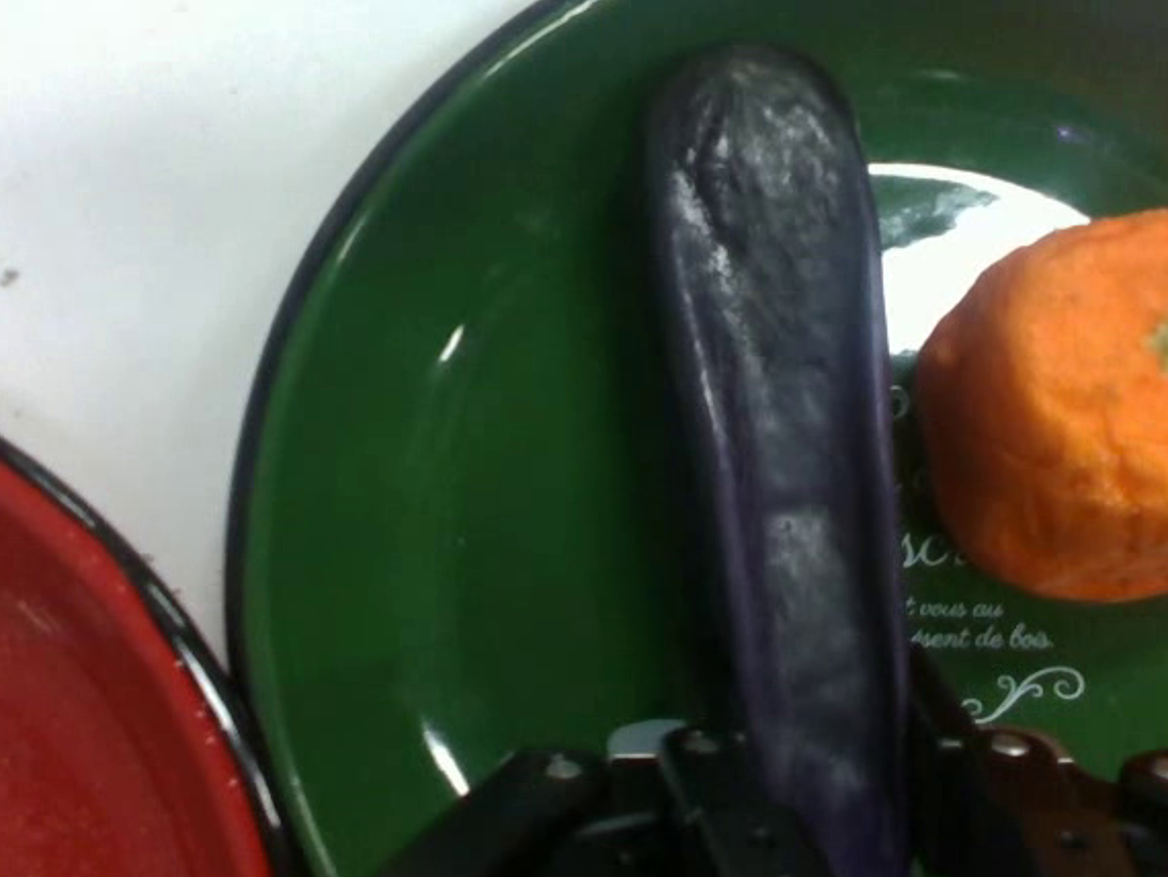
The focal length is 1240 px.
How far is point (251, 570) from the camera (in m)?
0.210
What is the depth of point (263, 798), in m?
0.201
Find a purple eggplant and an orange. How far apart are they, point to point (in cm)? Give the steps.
Purple eggplant: pixel (783, 427), depth ≈ 16.6 cm
Orange: pixel (1101, 396), depth ≈ 17.5 cm
Offset across the image ≈ 4.6 cm
Depth offset = 17.5 − 16.6 = 0.9 cm
Distance = √(offset across the image² + depth offset²) = √(4.6² + 0.9²) = 4.7 cm
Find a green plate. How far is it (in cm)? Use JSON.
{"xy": [455, 466], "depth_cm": 22.7}
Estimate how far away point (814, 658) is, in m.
0.162
